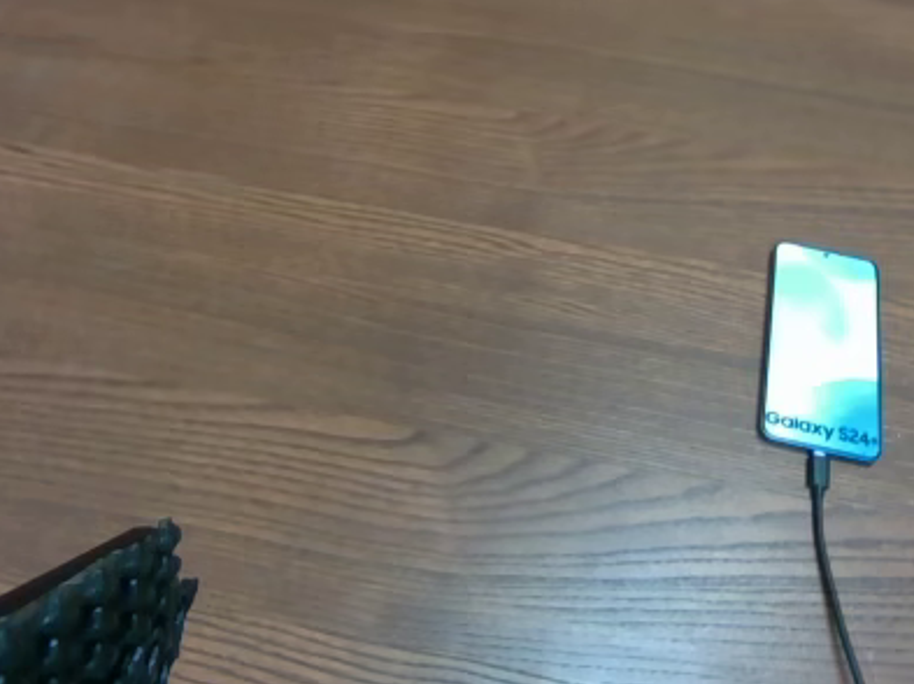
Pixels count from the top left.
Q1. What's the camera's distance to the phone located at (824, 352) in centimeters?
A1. around 49.8cm

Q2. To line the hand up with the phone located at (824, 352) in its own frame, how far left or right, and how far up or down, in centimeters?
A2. right: 18.5cm and down: 17.6cm

